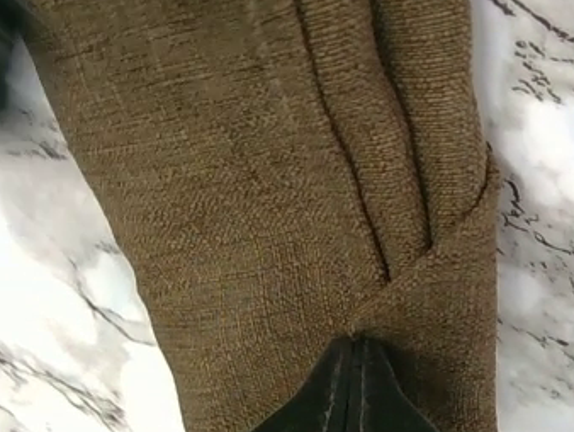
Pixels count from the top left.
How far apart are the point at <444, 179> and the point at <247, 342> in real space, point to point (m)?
0.059
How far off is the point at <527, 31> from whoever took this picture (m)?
0.115
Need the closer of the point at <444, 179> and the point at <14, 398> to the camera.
point at <444, 179>
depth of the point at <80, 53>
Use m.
0.136
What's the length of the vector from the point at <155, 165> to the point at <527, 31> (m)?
0.076
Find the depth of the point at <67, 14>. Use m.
0.134
